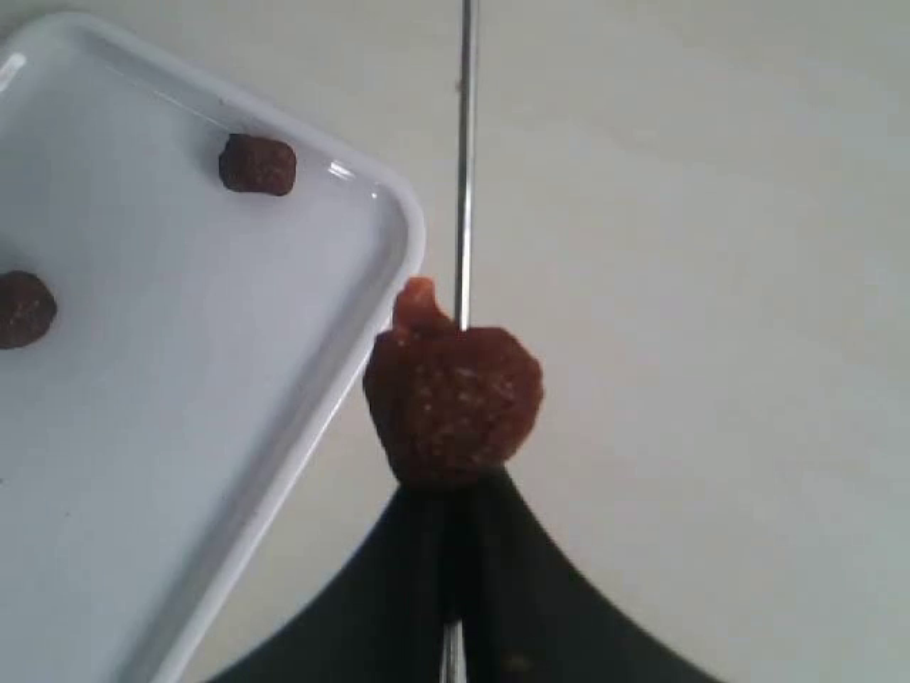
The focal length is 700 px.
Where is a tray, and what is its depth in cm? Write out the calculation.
Location: (178, 394)
Edges: (211, 77), (211, 619)
Span in the image = 619 - 77 = 542 px
Physical span: about 18.9 cm
Distance = focal length * physical span / span in the image = 700 * 18.9 / 542 = 24.4 cm
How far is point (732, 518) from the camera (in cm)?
21.6
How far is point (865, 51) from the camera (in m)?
0.241
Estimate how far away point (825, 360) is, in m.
0.222
